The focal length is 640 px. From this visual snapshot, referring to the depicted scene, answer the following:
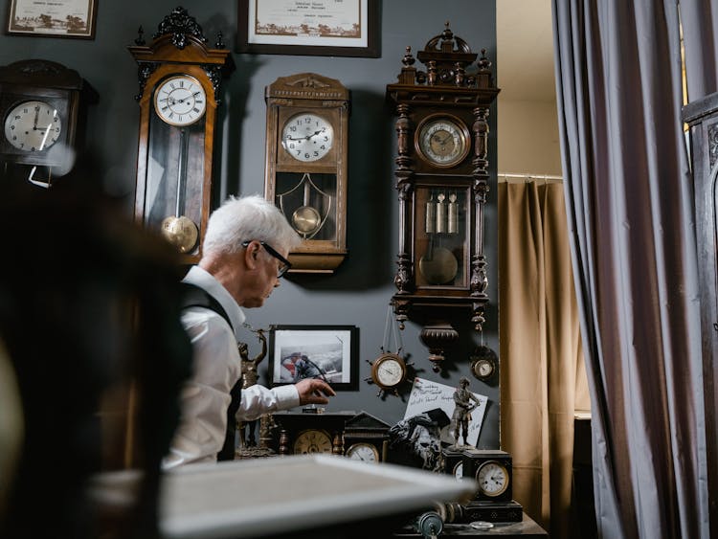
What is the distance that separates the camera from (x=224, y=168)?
314 cm

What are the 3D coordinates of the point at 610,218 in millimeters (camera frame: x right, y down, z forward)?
(1060, -214, 2695)

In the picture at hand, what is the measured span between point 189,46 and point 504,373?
2.52 m

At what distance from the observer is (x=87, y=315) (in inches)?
13.6

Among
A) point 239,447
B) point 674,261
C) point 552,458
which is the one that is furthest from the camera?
point 552,458

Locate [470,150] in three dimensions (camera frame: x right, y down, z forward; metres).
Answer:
(0.53, -0.56, 3.03)

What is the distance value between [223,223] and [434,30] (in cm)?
180

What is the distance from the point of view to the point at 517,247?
4020mm

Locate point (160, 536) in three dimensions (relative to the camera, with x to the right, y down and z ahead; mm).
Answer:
(-109, 147, 351)

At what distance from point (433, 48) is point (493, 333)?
1.42m

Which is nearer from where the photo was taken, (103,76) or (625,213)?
(625,213)

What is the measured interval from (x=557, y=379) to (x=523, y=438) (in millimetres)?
562

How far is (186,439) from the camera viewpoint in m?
1.49

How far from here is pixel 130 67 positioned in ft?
10.4

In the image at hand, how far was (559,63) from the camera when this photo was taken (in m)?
3.00

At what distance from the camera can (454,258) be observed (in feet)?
9.76

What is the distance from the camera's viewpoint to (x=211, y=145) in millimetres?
3008

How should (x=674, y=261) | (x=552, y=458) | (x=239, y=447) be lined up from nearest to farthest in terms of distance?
(x=674, y=261)
(x=239, y=447)
(x=552, y=458)

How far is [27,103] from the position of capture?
2.97 meters

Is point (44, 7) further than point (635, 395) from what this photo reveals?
Yes

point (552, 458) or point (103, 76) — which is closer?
point (103, 76)

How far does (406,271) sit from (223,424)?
4.97 feet

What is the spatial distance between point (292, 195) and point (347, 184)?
266 millimetres
